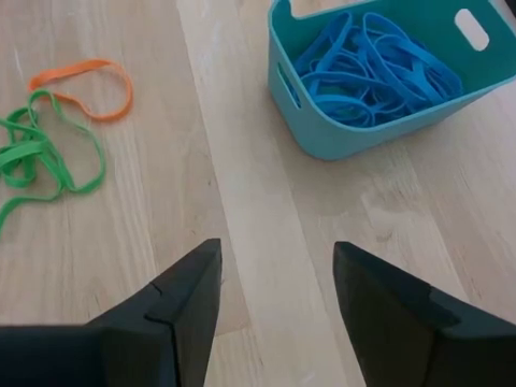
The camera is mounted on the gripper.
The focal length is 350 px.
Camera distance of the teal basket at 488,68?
0.236 metres.

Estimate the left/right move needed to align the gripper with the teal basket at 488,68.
Right by 0.154 metres.

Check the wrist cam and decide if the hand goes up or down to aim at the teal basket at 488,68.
Up.

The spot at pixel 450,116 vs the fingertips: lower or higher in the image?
Higher.

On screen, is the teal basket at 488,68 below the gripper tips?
No.

